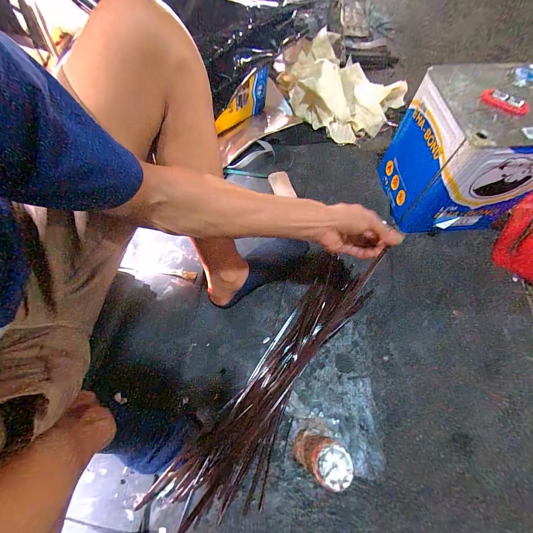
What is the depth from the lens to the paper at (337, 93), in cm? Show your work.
Edge pixels: (293, 61), (384, 124)
Physical span across the line of sight: about 35.6 cm
Apparent span = sqrt((384 - 293)^2 + (124 - 61)^2) = 111 px
Focal length: about 260 px
Depth = focal length * physical span / apparent span = 260 * 35.6 / 111 = 83.4 cm
